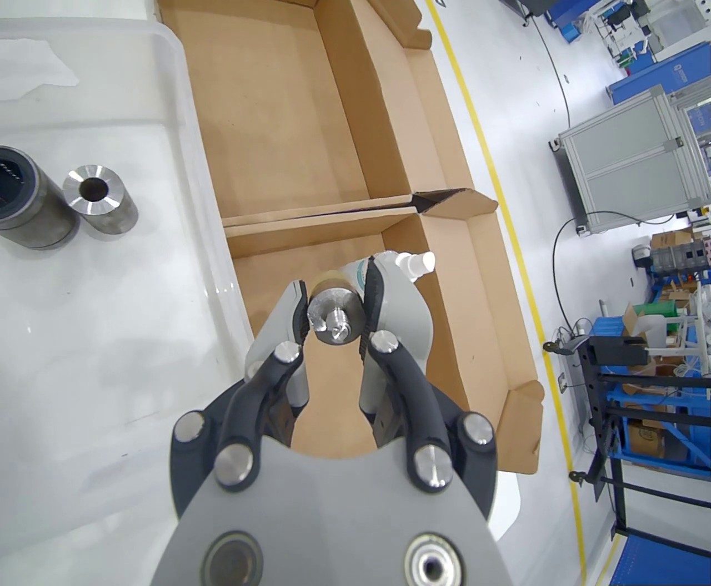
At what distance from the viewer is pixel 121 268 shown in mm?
225

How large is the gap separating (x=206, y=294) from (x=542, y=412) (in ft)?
1.653

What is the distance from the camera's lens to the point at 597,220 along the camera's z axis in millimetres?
2170

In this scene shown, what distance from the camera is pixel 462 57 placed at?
1.723 meters

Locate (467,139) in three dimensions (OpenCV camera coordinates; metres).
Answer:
(0.746, -0.879, 1.591)

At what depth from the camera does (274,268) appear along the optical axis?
0.933 ft

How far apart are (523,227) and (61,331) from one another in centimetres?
221.8

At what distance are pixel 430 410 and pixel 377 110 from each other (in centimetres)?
34.3

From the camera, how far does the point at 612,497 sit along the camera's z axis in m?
2.072

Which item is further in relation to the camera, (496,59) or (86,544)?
(496,59)

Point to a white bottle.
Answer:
[410, 263]

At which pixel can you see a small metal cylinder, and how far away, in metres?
[334, 324], 0.109 metres

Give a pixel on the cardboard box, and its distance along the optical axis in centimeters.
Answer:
(477, 310), 40.5 centimeters

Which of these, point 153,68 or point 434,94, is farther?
point 434,94

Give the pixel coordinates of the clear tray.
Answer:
(183, 110)

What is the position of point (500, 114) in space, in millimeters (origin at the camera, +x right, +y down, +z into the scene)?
(1132, -1233, 1873)

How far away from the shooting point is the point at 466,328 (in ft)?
1.141

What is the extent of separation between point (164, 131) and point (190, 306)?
0.570ft

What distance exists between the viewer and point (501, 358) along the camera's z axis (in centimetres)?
46.0

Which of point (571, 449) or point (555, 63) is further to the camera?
point (555, 63)

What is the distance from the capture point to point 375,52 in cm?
31.9
